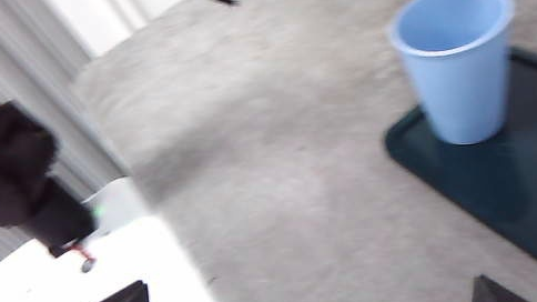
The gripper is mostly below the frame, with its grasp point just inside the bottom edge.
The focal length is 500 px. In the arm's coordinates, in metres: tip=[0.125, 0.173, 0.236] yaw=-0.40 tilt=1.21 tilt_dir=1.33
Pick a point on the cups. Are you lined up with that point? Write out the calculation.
Cups: at (457, 59)
Going straight down, the gripper lands: below the image
Error right in the image ~ 0.062 m
Error up in the image ~ 0.235 m
Image right, in the arm's axes = (cos(yaw), sin(yaw)) = (cos(-0.40), sin(-0.40)) = (0.921, -0.389)
Image up, in the arm's axes = (-sin(yaw), cos(yaw)) = (0.389, 0.921)
Move = error right * image right + error up * image up = 0.062 * (0.921, -0.389) + 0.235 * (0.389, 0.921) = (0.149, 0.192) m
Target = tip + move = (0.125, 0.173) + (0.149, 0.192) = (0.274, 0.365) m
Length of the move = sqrt(0.149**2 + 0.192**2) = 0.243 m
Lined up (within 0.02 m)? 0.243 >= 0.02, so no
